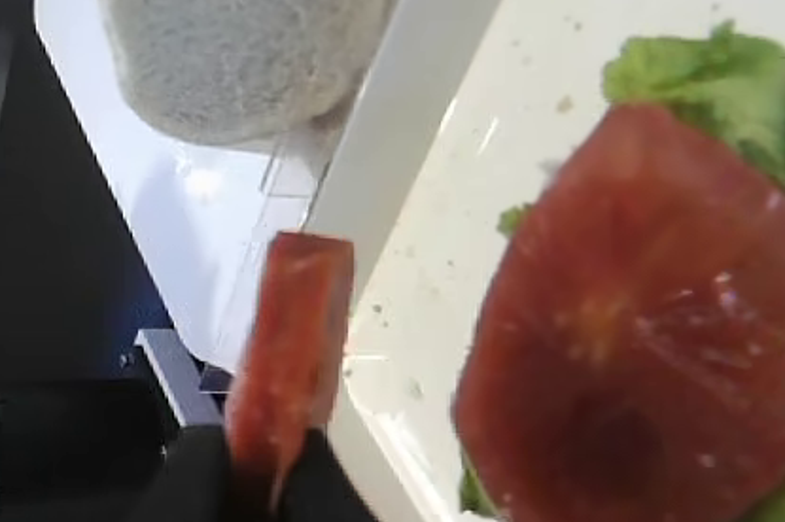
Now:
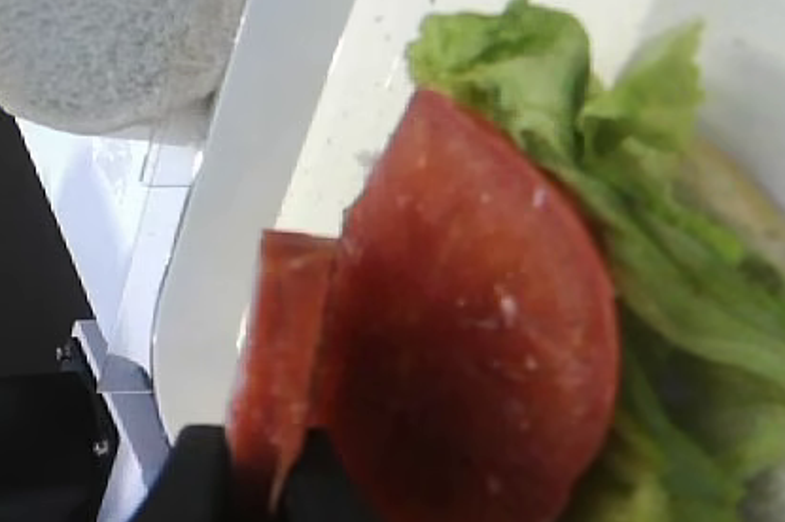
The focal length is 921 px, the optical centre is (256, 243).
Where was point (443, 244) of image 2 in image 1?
[654, 244]
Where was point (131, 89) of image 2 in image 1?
[257, 104]
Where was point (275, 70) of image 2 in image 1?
[409, 90]
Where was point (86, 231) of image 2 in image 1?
[165, 242]
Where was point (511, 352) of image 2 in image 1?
[731, 340]
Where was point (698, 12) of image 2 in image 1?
out of view
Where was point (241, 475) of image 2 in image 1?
on the gripper
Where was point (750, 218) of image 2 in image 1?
out of view
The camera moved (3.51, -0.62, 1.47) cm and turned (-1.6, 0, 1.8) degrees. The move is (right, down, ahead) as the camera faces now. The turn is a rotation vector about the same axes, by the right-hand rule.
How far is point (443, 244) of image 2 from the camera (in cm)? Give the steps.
Same point in image 1: (654, 244)
Lens distortion: small
With the camera's turn undone = (654, 244) rotated by (1.6, 0, -1.8) degrees = (654, 206)
Disparity in x = 654 - 443 = 211 px
Pixels from centre = 654 - 256 = 398 px
Depth = (focal length * move right - pixels from centre * move ahead) / disparity = (921 * 3.51 - 398 * 1.47) / 211 = (3232.71 - 585.06) / 211 = 2647.65 / 211 = 12.5 cm
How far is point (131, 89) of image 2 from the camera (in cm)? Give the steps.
Same point in image 1: (257, 104)
Lens distortion: small
With the camera's turn undone = (257, 104) rotated by (1.6, 0, -1.8) degrees = (252, 78)
Disparity in x = 252 - 131 = 121 px
Pixels from centre = 252 - 256 = -4 px
Depth = (focal length * move right - pixels from centre * move ahead) / disparity = (921 * 3.51 - (-4) * 1.47) / 121 = (3232.71 - (-5.88)) / 121 = 3238.59 / 121 = 26.8 cm
